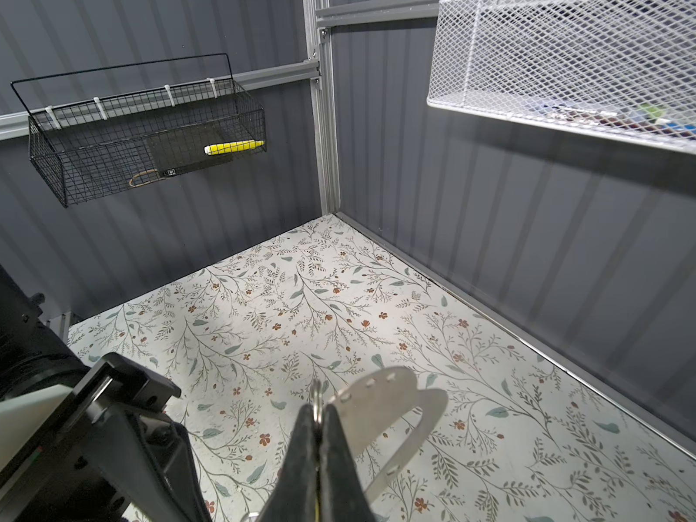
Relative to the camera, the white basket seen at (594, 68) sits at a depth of twenty-nine centimetres.
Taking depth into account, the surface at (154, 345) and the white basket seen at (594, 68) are seventy-four centimetres apart.
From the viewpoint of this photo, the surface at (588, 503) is thirty-eight centimetres away.
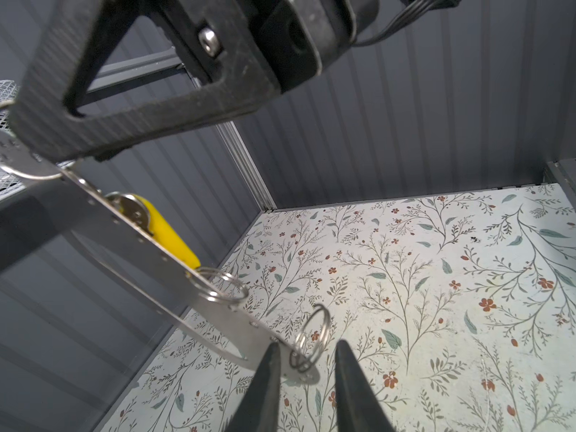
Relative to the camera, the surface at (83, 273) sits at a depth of forty-seven centimetres.
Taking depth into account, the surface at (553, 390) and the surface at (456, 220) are twenty-seven centimetres apart.
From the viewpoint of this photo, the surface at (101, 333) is forty-nine centimetres away.
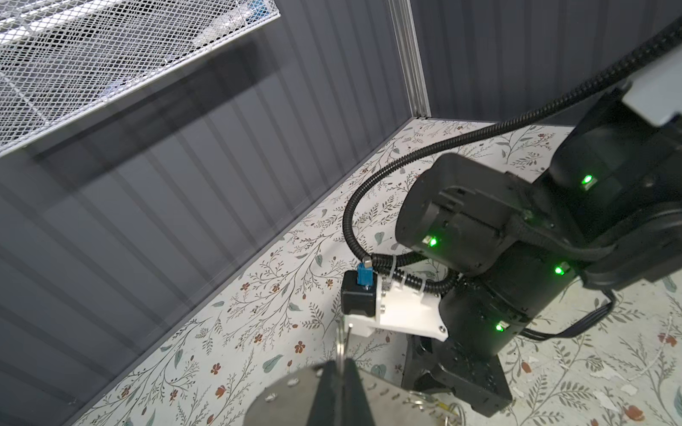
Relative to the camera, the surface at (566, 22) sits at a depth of fifty-two centimetres.
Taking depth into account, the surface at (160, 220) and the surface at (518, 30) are seventy-eight centimetres apart.
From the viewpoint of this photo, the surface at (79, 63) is thirty-three centimetres away.
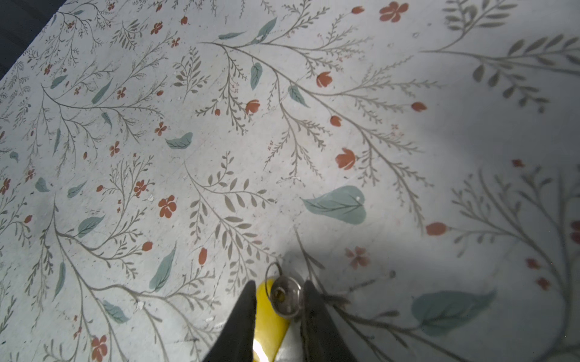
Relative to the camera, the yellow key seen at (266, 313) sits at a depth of ten centimetres.
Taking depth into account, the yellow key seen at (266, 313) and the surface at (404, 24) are eighteen centimetres apart.
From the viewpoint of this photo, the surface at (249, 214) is thirteen centimetres away.
